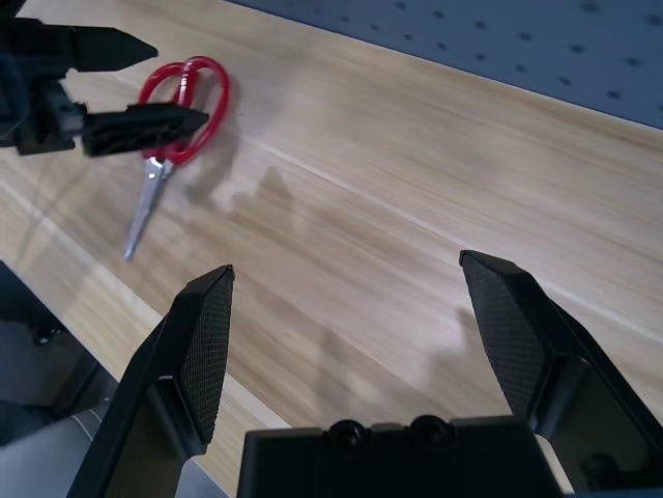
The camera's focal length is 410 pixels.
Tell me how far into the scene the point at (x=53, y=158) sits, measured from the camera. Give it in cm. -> 35.8 cm
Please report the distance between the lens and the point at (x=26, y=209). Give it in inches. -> 13.9 in
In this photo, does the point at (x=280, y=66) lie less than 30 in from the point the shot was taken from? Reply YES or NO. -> YES
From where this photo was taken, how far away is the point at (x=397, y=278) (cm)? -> 22.4 cm
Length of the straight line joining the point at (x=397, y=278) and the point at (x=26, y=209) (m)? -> 0.332 m
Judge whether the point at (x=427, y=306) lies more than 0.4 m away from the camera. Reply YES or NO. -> NO
